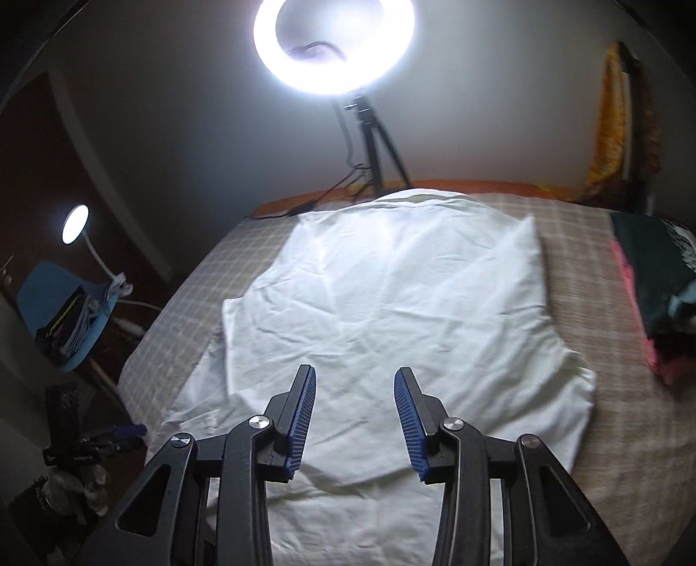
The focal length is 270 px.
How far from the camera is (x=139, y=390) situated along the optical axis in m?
0.346

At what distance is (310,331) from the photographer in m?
0.272

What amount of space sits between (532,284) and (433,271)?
10.4 centimetres

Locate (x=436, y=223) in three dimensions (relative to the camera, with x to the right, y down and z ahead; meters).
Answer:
(0.106, -0.098, 0.329)

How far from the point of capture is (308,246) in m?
0.386

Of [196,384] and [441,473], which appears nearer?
[441,473]

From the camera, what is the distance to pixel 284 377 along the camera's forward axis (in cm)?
23.9

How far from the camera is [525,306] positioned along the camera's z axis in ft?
0.644

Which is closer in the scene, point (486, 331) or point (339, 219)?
point (486, 331)

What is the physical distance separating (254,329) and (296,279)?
3.37 inches

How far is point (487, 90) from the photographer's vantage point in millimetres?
297

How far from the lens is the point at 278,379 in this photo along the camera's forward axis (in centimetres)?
23.7

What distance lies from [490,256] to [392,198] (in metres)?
0.203

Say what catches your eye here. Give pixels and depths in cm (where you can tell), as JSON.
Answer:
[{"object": "tripod", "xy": [370, 139], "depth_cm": 39.9}, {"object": "small lamp", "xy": [75, 224]}]

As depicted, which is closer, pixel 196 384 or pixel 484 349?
pixel 484 349

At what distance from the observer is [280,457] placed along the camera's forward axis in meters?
0.066

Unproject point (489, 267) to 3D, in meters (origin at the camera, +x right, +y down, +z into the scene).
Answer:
(0.135, -0.032, 0.245)

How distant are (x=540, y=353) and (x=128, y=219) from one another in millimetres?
1889
